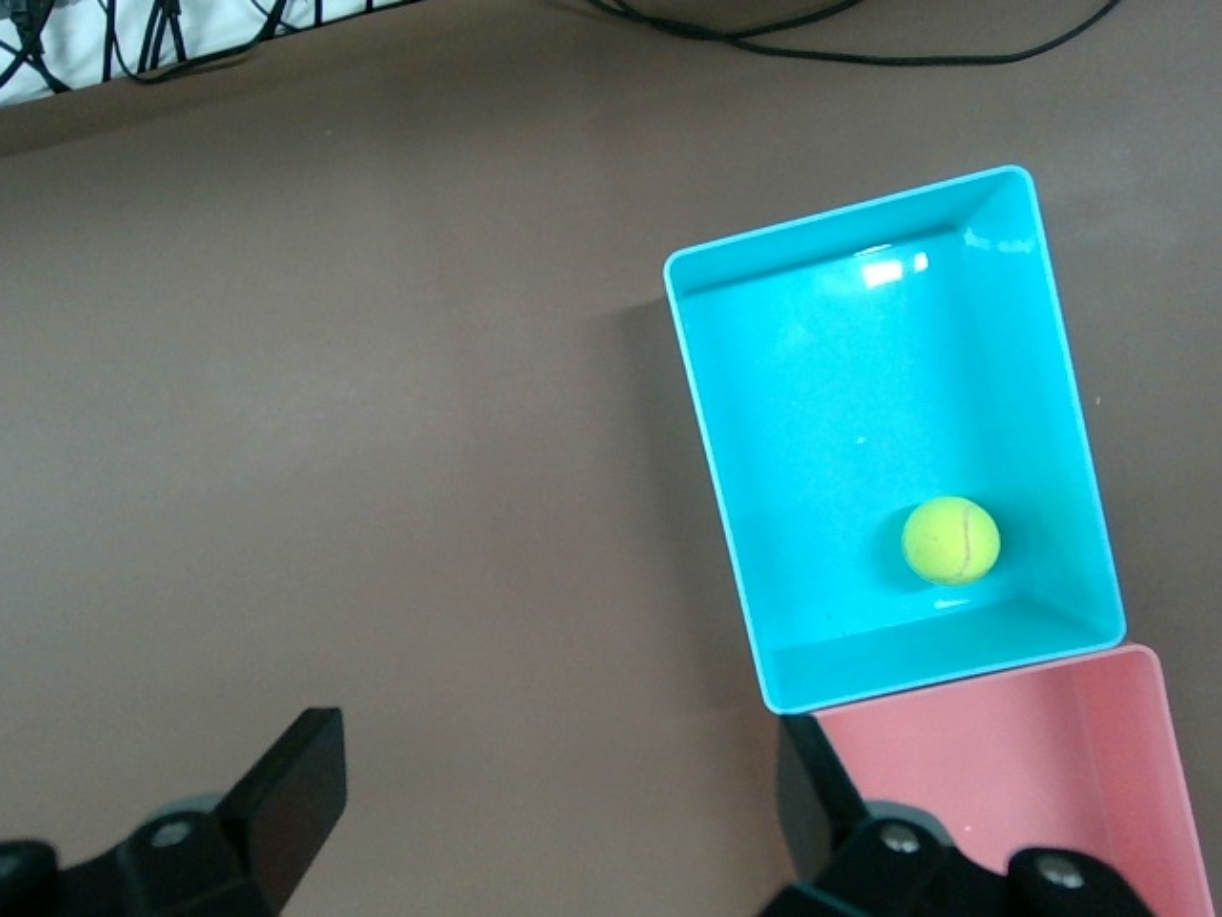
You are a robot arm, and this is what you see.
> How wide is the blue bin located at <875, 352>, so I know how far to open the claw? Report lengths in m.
0.260m.
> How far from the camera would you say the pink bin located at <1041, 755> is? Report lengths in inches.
23.1in.
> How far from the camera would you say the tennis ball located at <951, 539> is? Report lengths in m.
0.536m.
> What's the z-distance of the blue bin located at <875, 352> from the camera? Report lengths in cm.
58.5cm.
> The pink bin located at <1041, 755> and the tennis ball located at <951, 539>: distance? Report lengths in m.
0.209m.
